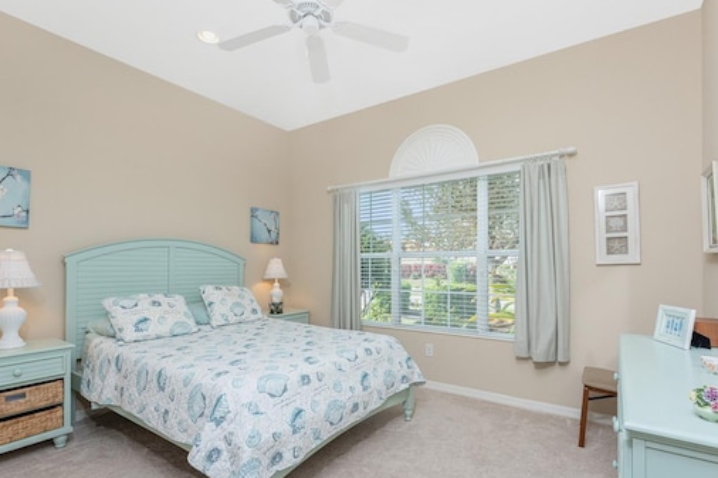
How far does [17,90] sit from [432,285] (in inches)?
141

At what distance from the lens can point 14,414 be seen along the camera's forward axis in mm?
2195

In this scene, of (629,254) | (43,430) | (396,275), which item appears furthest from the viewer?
(396,275)

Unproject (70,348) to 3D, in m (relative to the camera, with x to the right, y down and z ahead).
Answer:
(-1.89, 0.72, 2.42)

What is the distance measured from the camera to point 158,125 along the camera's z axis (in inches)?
138

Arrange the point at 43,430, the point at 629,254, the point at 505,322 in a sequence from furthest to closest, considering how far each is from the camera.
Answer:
1. the point at 505,322
2. the point at 629,254
3. the point at 43,430

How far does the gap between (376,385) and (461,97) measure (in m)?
2.66

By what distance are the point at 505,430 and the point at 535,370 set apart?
632 mm

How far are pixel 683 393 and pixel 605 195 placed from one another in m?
2.03

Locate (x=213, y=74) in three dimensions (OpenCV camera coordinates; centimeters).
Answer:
(-133, -149, 355)

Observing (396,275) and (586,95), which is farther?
(396,275)

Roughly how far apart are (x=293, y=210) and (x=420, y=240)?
69.6 inches

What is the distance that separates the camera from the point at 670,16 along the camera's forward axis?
269cm

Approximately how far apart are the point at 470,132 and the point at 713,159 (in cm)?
170

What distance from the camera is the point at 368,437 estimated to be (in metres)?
2.51

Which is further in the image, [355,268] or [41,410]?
[355,268]

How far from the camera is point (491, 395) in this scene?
10.5ft

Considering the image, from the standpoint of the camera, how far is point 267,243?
442 centimetres

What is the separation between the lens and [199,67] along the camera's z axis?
11.3 feet

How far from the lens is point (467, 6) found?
2.65m

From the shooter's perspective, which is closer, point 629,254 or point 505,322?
point 629,254

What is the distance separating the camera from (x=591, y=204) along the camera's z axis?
2.89 metres

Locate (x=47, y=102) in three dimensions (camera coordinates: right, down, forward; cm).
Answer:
(-231, -100, 286)
